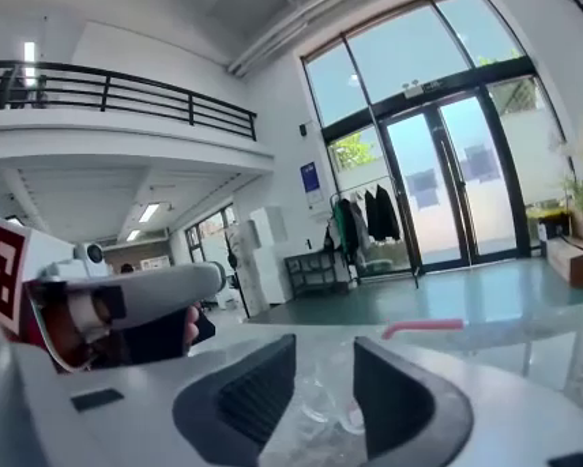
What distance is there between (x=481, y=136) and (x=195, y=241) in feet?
23.381

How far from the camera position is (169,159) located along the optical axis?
8.150 ft

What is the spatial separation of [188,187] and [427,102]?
4.494 metres

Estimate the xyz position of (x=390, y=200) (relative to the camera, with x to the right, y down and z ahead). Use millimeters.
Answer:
(1232, -419, 2370)

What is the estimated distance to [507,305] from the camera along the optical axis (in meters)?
1.092

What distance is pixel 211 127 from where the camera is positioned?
319.4cm

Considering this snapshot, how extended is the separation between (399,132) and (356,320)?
264.3 centimetres

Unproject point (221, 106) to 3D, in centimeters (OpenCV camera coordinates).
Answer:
(-131.4, -224.2, 334.0)

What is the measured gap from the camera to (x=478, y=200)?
2.052m

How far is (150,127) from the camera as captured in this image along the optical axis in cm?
221.1

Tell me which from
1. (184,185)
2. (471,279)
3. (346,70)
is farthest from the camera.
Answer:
(184,185)

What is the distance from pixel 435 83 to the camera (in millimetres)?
2060

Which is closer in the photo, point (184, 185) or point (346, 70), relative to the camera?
point (346, 70)

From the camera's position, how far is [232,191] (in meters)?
4.444

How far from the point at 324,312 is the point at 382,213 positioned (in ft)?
4.837

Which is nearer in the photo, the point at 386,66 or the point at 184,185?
the point at 386,66

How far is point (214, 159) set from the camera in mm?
2926
